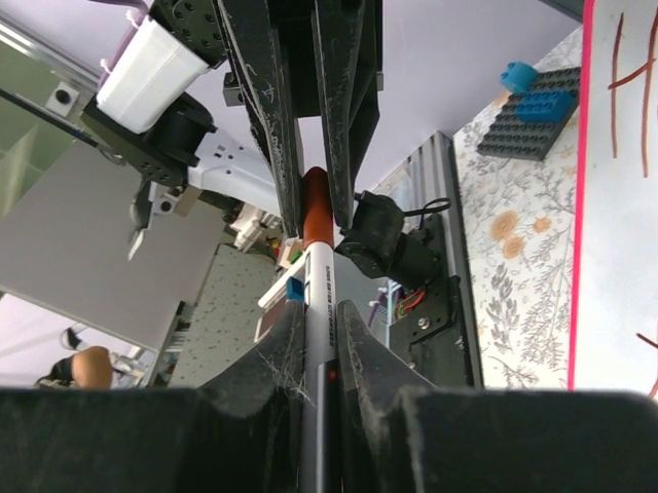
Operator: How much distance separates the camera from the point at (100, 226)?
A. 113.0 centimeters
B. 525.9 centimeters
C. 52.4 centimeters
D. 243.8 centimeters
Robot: D.
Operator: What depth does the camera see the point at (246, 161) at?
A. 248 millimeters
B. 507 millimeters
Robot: B.
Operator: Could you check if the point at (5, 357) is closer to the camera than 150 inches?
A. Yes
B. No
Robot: A.
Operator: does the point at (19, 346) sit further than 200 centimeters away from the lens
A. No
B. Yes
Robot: B.
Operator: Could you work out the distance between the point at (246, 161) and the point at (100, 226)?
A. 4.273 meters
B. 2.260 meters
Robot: B.
